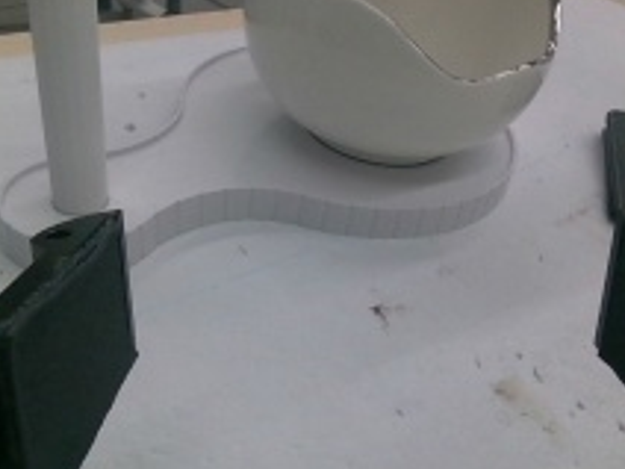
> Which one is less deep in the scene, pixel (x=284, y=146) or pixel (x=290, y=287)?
pixel (x=290, y=287)
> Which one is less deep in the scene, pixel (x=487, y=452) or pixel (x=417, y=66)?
pixel (x=487, y=452)
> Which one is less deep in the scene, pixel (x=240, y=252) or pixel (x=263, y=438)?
pixel (x=263, y=438)
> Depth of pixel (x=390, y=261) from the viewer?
about 258mm
